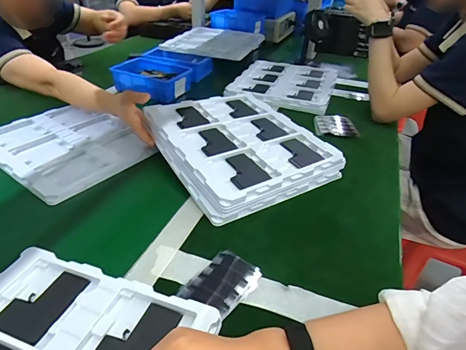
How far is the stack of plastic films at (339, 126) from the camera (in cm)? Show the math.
Opposite edges: (314, 127), (357, 130)
True size ~ 11.0 cm
Size in the image = sqrt((357 - 314)**2 + (130 - 127)**2) = 43 px
Focal length ~ 340 px
Distance = focal length * true size / size in the image = 340 * 11.0 / 43 = 87.0 cm
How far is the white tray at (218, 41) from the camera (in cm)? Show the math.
Opposite edges: (159, 47), (264, 35)
True size ~ 38.8 cm
Size in the image = sqrt((264 - 159)**2 + (47 - 35)**2) = 106 px
Distance = focal length * true size / size in the image = 340 * 38.8 / 106 = 124.5 cm
